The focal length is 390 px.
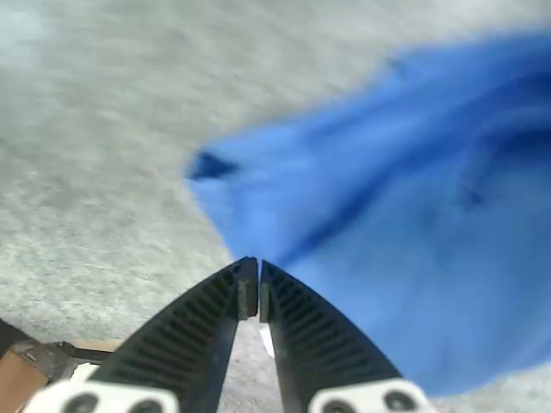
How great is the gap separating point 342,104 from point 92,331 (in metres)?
0.20

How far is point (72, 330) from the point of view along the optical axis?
240 millimetres

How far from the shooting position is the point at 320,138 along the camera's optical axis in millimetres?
160

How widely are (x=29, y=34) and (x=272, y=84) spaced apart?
0.09m

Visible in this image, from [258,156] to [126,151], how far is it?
0.184ft

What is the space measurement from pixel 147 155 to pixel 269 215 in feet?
0.20

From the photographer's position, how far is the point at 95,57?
145 mm

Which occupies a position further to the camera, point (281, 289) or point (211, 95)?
point (211, 95)

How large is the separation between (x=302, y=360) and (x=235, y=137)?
0.10 meters

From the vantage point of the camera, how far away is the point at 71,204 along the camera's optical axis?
18.5cm

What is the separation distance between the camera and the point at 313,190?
0.17 meters

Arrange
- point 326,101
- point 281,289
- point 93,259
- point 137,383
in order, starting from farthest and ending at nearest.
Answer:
point 93,259 → point 326,101 → point 281,289 → point 137,383

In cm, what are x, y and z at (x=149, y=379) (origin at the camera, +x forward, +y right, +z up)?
(7.9, -2.5, -3.5)

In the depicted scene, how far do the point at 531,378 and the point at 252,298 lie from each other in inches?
8.35

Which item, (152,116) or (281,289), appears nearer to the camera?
(281,289)

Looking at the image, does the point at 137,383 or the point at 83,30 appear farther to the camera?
the point at 83,30

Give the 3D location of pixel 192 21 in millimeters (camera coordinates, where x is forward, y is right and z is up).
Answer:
(136, -28, 63)

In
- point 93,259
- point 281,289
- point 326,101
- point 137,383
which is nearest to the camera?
point 137,383

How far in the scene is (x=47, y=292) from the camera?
0.724 ft

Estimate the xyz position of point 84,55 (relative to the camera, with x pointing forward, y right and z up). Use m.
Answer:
(0.145, -0.069, 0.055)

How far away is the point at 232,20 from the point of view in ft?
0.44

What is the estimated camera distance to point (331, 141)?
16.0 cm

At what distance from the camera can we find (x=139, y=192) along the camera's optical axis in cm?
17.9
